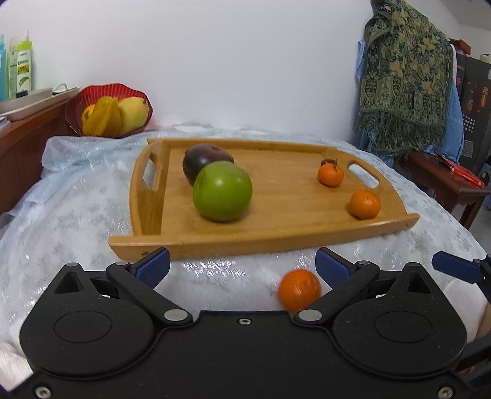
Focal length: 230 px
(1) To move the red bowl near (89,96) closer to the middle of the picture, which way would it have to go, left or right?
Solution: right
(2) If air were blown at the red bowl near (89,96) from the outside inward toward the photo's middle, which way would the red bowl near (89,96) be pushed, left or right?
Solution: right
